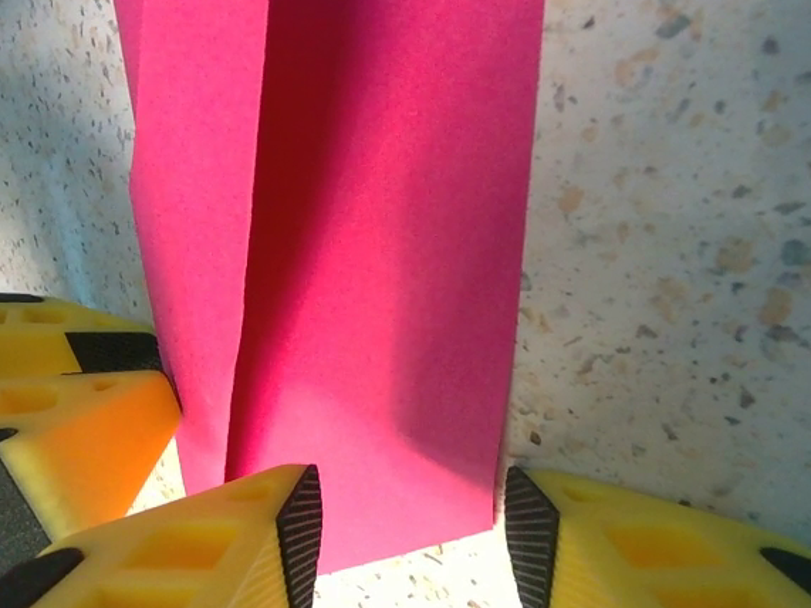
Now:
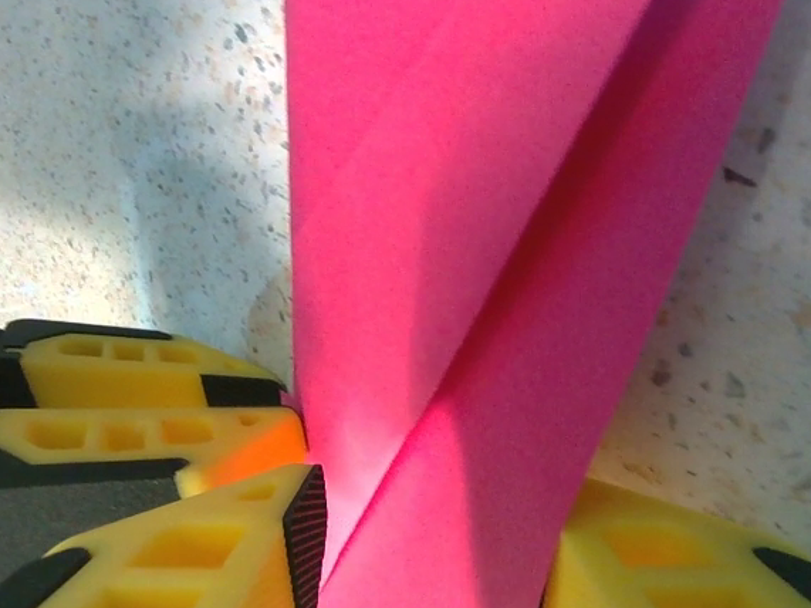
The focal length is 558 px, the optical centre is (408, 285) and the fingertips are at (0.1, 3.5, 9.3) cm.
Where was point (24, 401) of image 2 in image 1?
out of view
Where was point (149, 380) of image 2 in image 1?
[8, 342]
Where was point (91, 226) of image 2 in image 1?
out of view
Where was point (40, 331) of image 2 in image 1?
out of view
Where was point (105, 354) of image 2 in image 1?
out of view
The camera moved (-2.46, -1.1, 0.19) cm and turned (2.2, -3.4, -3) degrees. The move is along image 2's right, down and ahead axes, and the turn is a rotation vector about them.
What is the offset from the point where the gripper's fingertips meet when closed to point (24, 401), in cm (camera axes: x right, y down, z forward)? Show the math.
Match in image 1: out of view, so can't triangulate
Estimated depth ≈ 12.6 cm
Right of the camera = (x - centre x) × depth / focal length = (24 - 408) × 12.6 / 558 = -8.7 cm
Down from the camera = (y - centre y) × depth / focal length = (401 - 285) × 12.6 / 558 = 2.6 cm
From the fingertips = (right, down, depth) - fingertips = (-8.7, 2.6, 12.6) - (0.1, 3.5, 9.3) = (-8.8, -0.9, 3.3) cm
If I closed now, would that point be between the fingertips? no
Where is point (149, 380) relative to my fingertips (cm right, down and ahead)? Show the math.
Match in image 1: (8, 342)
Lens distortion: small
Corrected for the turn = (8, 342) rotated by (-2.2, 3.4, 3) degrees = (52, 342)
Shift in x = 52 - 149 = -97 px
Pixels from centre = 52 - 408 = -356 px
Depth = (focal length × move right - pixels from centre × move ahead) / shift = (558 × (-2.46) - (-356) × 0.19) / (-97) = (-1372.68 - (-67.64)) / (-97) = -1305.04 / (-97) = 13.5 cm
Right of the camera = (x - centre x) × depth / focal length = (149 - 408) × 13.5 / 558 = -6.3 cm
Down from the camera = (y - centre y) × depth / focal length = (380 - 285) × 13.5 / 558 = 2.3 cm
From the fingertips = (right, down, depth) - fingertips = (-6.3, 2.3, 13.5) - (0.1, 3.5, 9.3) = (-6.4, -1.2, 4.2) cm
If I closed now, would that point be between the fingertips? no
